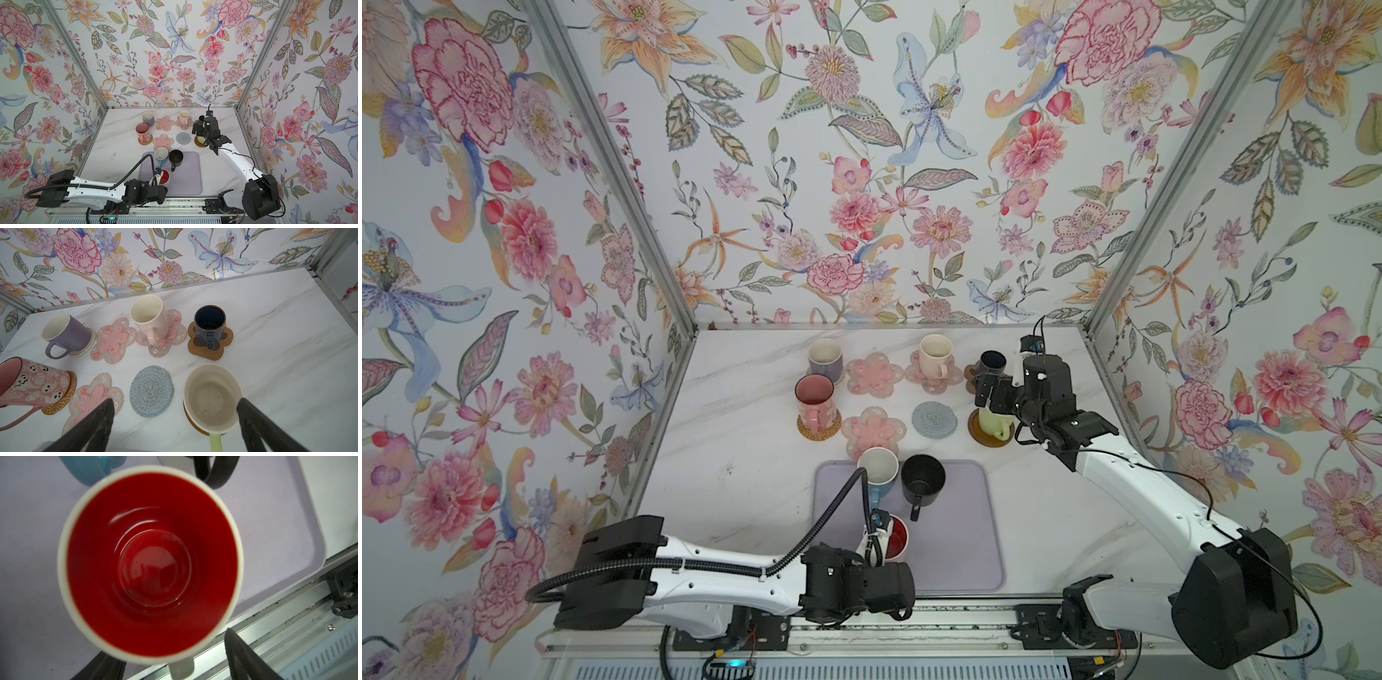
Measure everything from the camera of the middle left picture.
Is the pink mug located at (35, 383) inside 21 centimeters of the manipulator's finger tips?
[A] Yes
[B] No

B

